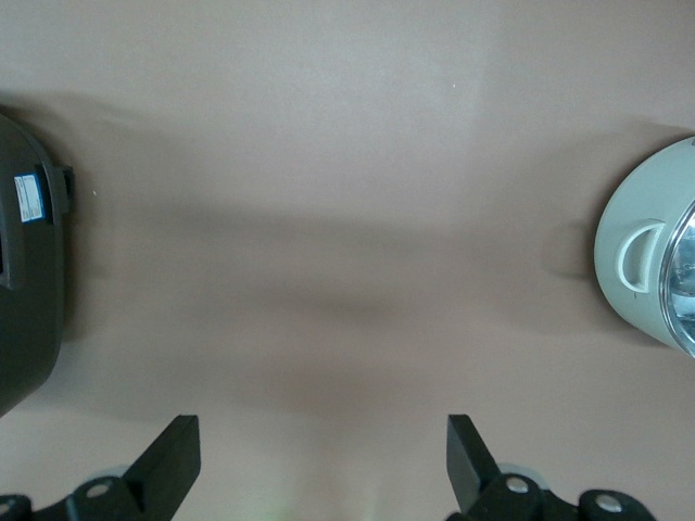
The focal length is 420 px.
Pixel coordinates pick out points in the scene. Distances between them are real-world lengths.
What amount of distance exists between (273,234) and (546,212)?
33.7 cm

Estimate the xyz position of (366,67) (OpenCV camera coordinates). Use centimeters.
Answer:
(1.7, -22.0, 46.7)

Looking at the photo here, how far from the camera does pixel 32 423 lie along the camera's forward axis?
23.11 inches

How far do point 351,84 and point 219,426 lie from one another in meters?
0.484

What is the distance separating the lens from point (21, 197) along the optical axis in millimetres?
393

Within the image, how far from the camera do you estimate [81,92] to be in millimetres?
470

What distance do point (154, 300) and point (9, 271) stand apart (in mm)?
171

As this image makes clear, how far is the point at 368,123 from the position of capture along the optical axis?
48.3 centimetres

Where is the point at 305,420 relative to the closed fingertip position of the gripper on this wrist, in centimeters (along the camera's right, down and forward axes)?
(-5.3, 15.6, 42.7)

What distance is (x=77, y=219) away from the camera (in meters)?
0.509

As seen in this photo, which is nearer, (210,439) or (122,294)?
(122,294)

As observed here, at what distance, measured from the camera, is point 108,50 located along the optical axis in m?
0.459

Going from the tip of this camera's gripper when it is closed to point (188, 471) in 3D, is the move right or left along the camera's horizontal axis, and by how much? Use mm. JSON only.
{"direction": "left", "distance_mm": 45}

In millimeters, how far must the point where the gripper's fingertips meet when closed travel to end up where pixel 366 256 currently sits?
371

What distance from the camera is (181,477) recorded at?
13.6 centimetres

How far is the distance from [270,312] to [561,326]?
0.385 m

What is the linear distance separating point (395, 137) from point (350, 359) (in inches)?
11.46

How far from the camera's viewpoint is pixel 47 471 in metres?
0.609

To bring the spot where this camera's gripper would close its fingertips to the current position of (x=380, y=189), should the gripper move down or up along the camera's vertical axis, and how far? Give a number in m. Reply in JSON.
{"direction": "up", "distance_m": 0.153}

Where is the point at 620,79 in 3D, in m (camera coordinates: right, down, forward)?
(0.307, -0.211, 0.474)

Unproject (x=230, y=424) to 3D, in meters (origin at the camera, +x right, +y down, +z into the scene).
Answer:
(-0.170, 0.226, 0.592)

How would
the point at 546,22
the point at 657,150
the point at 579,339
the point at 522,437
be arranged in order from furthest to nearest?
the point at 522,437
the point at 579,339
the point at 657,150
the point at 546,22

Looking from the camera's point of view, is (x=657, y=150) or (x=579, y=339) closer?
(x=657, y=150)

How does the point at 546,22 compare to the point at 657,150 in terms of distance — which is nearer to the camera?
the point at 546,22

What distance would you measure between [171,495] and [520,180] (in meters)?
0.488

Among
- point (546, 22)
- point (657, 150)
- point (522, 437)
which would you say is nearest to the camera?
point (546, 22)

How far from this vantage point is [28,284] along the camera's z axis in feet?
1.392
